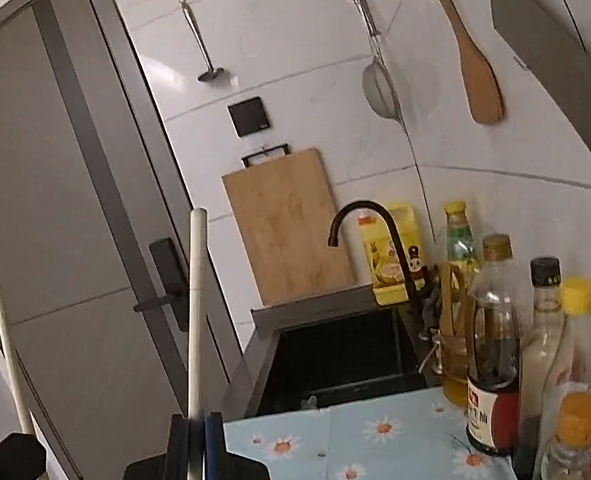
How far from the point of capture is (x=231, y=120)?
1.053 m

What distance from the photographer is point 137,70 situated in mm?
1052

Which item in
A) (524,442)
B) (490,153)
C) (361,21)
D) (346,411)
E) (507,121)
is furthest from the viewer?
(361,21)

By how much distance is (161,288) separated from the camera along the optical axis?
1.180 m

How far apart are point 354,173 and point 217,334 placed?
1.967 ft

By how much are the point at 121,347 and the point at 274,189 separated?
70.8cm

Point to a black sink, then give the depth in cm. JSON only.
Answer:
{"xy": [339, 356], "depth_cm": 104.4}

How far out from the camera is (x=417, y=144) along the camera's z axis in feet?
3.150

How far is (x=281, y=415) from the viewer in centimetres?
65.6

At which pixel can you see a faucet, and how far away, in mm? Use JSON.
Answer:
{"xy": [397, 237], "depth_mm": 920}

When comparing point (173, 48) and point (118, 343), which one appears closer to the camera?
point (173, 48)

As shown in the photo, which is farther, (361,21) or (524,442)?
(361,21)

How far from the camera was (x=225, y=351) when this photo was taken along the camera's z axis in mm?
1192

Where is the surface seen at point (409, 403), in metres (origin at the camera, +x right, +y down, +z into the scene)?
(0.188, 0.241, 0.601)

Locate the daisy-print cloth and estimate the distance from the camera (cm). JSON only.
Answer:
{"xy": [387, 471], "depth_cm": 46.4}

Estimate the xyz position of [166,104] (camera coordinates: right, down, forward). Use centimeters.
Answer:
(-32.8, -37.9, 106.2)

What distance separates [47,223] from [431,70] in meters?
1.164

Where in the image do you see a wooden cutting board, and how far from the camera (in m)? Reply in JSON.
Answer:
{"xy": [285, 227], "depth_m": 1.078}

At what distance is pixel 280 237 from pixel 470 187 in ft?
1.800

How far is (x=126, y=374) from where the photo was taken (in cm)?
124.8

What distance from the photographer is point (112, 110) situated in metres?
1.085
